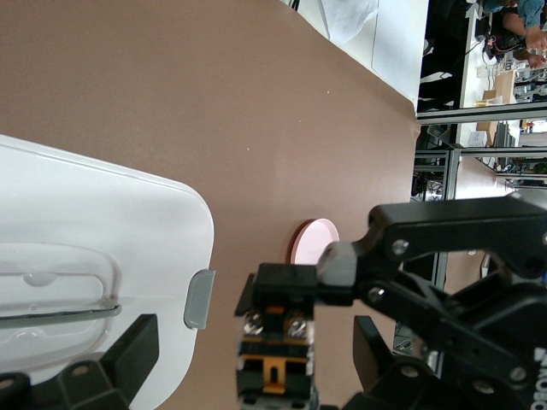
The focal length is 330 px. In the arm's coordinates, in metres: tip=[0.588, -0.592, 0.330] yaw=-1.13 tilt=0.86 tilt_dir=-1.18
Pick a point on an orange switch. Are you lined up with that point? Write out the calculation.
Orange switch: pixel (276, 352)
Where the gripper would land, going straight down: (255, 333)
Gap right in the picture ≈ -0.008 m, after correcting for the viewing angle (in raw pixels, the point is right of the landing spot)
Gap up in the picture ≈ 0.002 m
Picture right, in the arm's axes = (cos(yaw), sin(yaw)) = (cos(-1.13), sin(-1.13)) = (0.427, -0.904)
Picture up, in the arm's axes = (-sin(yaw), cos(yaw)) = (0.904, 0.427)
Move = gap right * picture right + gap up * picture up = -0.008 * (0.427, -0.904) + 0.002 * (0.904, 0.427) = (-0.002, 0.008) m
Target = tip + move = (0.588, -0.592) + (-0.002, 0.008) = (0.586, -0.584) m
Distance to move = sqrt((-0.002)^2 + 0.008^2) = 0.008 m
Lined up (within 0.02 m)? 0.008 < 0.02, so yes
